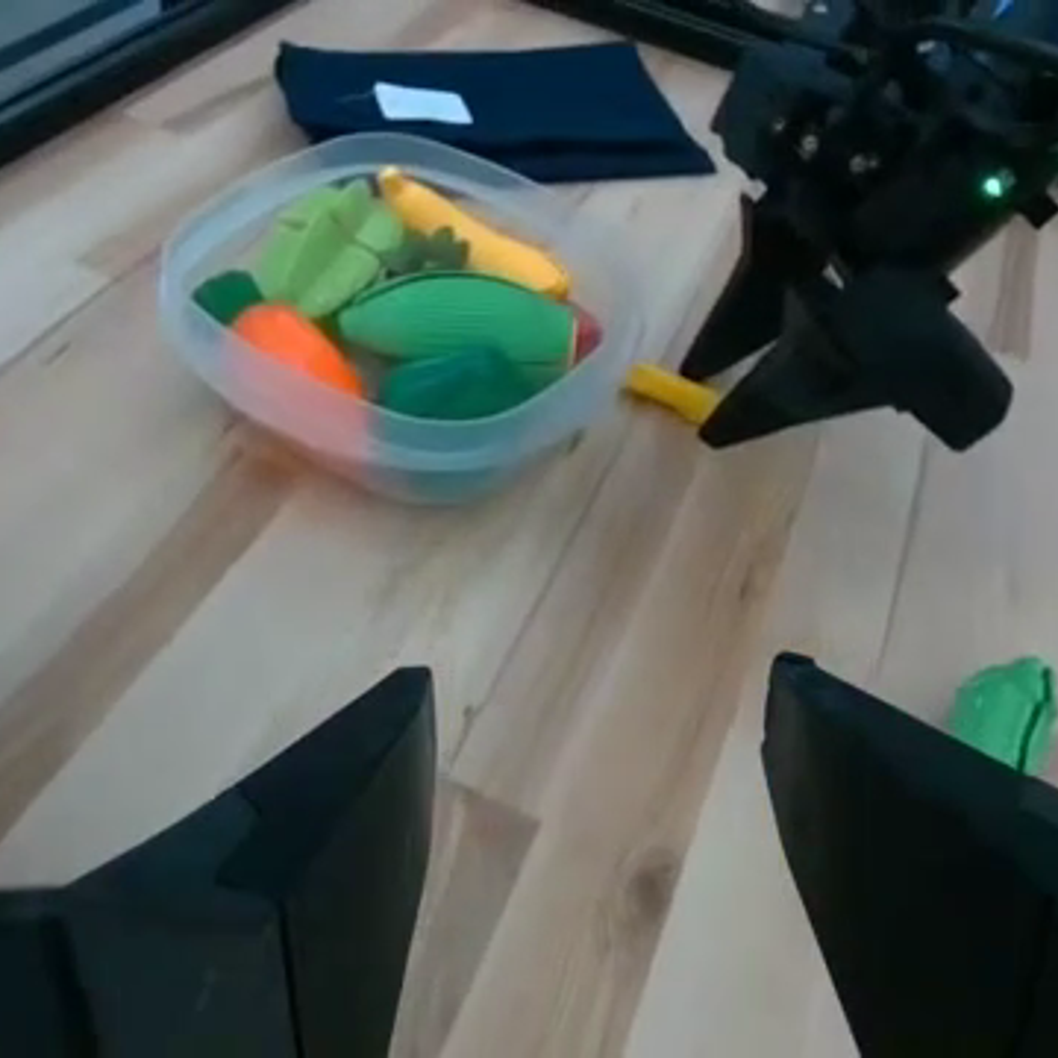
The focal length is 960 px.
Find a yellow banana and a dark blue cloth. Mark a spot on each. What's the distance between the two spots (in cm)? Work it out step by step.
Yellow banana: at (506, 260), depth ≈ 40.1 cm
Dark blue cloth: at (571, 116), depth ≈ 55.5 cm
Gap across the image ≈ 13.5 cm
Depth gap = 55.5 - 40.1 = 15.4 cm
Distance = sqrt(gap across the image^2 + depth gap^2) = sqrt(13.5^2 + 15.4^2) = 20.5 cm
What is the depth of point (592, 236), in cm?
48.9
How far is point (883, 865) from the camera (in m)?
0.078
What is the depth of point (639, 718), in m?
0.315
